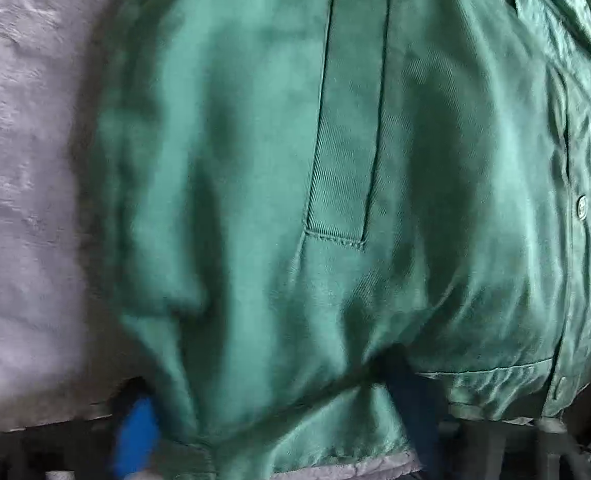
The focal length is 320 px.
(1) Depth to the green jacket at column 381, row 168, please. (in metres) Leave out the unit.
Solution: 0.103
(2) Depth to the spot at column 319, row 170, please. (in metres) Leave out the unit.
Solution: 0.097
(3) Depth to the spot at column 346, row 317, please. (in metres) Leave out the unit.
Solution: 0.110
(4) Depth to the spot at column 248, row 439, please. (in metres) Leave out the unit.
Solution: 0.112
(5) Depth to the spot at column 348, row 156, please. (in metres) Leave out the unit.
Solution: 0.099
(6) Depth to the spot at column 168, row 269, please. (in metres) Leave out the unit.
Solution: 0.089
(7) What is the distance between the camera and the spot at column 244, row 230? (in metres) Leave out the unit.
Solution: 0.090
